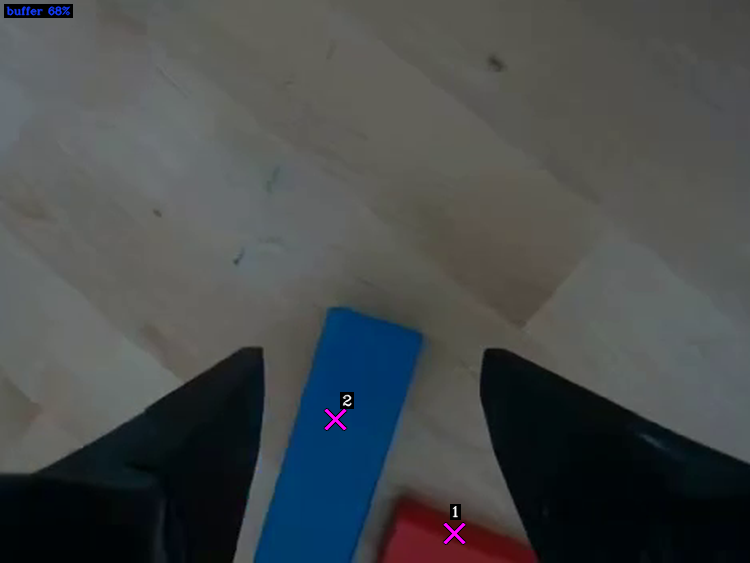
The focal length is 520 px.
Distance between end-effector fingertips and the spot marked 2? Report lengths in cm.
Distance is 5 centimetres.
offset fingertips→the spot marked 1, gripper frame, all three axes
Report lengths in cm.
Travel 3 centimetres right, 7 centimetres down and 2 centimetres forward.
